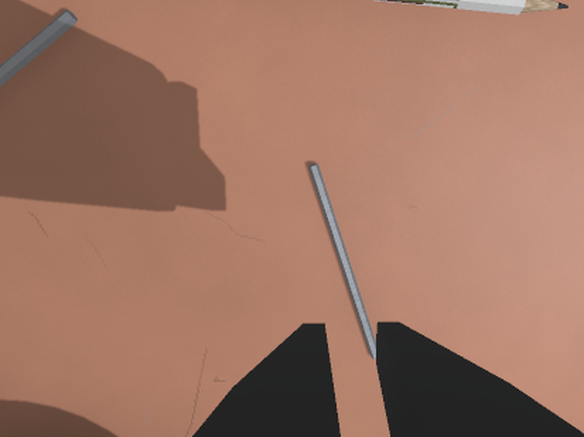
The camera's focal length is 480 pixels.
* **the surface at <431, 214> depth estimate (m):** 0.164
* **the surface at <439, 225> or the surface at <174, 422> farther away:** surface at <174, 422>
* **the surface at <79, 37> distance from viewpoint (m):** 0.149
